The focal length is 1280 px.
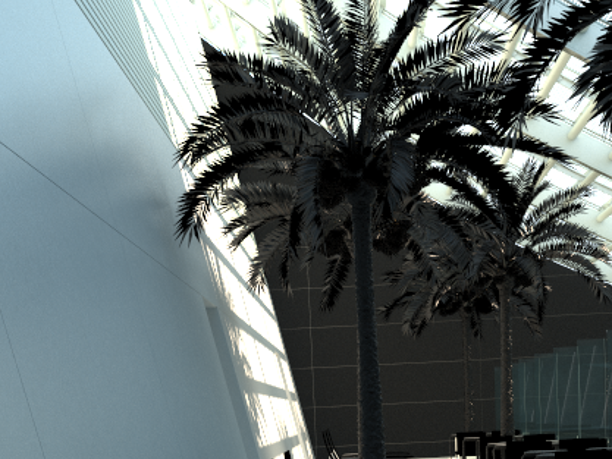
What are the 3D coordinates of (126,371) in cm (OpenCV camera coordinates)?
(-139, 107, 1004)

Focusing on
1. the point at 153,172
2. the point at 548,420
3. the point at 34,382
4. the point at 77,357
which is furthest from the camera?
the point at 548,420

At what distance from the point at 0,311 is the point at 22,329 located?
0.36 metres

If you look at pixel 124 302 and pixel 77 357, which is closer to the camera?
pixel 77 357

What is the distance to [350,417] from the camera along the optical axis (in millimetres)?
40291

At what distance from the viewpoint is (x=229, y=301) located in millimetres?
22959

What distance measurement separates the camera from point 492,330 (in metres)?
40.5

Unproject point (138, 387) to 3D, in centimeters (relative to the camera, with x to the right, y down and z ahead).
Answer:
(-135, 124, 1036)

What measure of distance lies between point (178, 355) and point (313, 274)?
2747cm

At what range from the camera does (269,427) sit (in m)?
23.8

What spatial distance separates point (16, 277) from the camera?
7382 mm

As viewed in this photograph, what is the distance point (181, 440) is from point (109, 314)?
2207 millimetres

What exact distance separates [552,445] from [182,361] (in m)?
12.1

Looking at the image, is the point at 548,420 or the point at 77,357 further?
the point at 548,420

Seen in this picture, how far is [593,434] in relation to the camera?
23.5 m

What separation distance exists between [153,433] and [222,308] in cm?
1055

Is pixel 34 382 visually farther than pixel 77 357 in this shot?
No

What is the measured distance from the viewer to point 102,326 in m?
9.58

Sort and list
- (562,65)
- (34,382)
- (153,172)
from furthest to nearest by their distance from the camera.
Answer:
(562,65), (153,172), (34,382)

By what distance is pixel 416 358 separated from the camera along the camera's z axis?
4048cm

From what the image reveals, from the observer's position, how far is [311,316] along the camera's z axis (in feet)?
134

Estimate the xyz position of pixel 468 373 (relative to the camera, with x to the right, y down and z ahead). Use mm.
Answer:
(4692, 4016, 37210)

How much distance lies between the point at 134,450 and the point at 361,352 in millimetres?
7032
